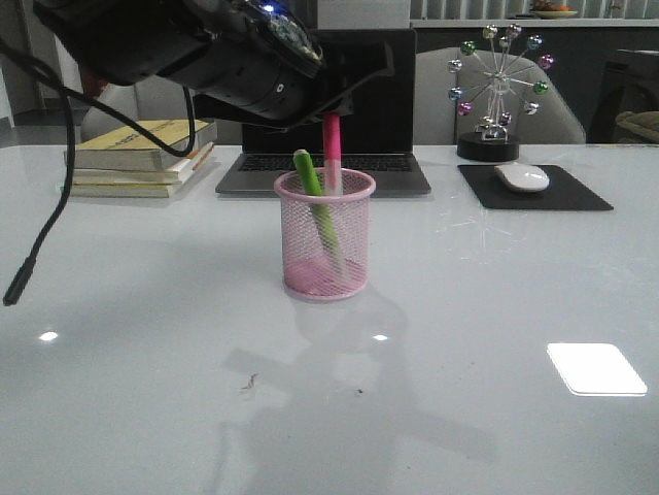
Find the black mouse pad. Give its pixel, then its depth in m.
(492, 187), 0.738 m
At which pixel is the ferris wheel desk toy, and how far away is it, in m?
(482, 100), 1.120 m
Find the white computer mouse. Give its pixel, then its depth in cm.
(521, 177), 70.6 cm
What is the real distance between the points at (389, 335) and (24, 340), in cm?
29.2
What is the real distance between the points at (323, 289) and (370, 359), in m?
0.088
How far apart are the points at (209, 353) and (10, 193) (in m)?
0.540
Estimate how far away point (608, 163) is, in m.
0.870
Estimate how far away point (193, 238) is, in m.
0.588
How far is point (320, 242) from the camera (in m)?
0.429
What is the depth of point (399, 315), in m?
0.437
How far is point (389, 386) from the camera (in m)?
0.355
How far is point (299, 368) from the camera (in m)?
0.373
